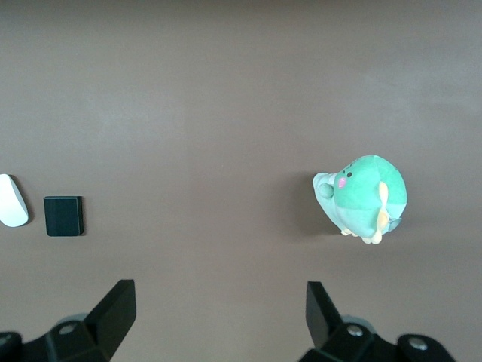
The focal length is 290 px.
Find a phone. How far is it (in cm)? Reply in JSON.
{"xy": [64, 216], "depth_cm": 60.6}
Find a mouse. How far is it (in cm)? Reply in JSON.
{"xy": [13, 200], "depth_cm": 60.6}
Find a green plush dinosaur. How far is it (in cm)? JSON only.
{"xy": [363, 194], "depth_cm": 41.6}
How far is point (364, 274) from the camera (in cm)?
60.7
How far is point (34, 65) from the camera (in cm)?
59.2
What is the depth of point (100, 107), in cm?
59.5
